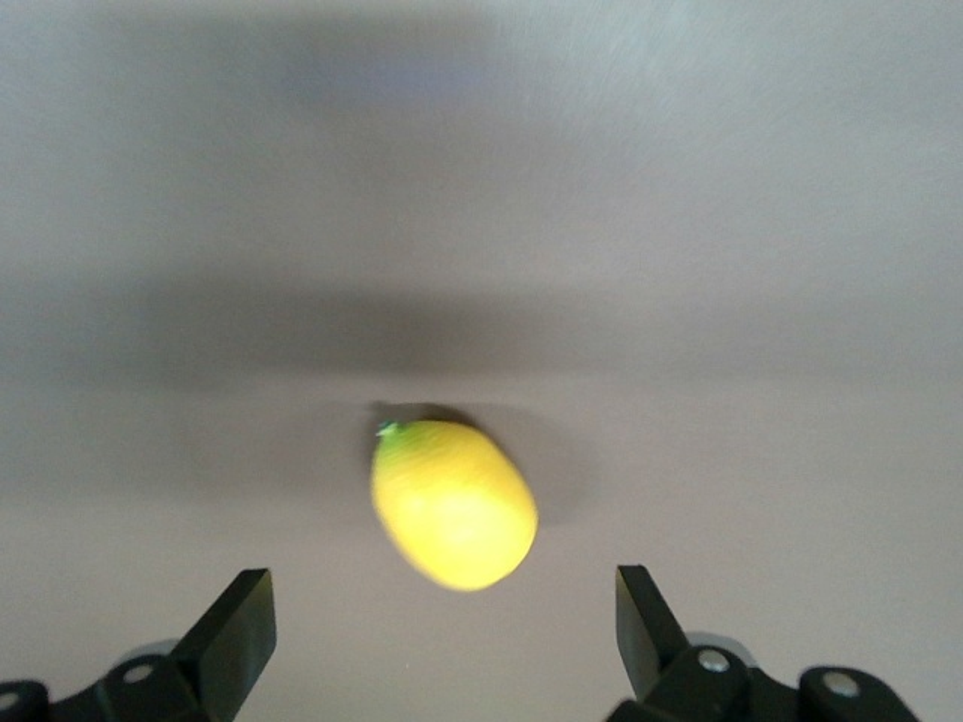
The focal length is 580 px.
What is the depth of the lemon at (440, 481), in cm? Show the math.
True size ≈ 7.8 cm
Endpoints: (402, 421), (501, 577)
Size in pixels = √((501 − 402)² + (577 − 421)²) = 185 px
Distance = focal length × true size / size in pixels = 580 × 7.8 / 185 = 24.5 cm
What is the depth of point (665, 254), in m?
0.22
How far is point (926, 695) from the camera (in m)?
0.36
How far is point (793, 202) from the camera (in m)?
0.21
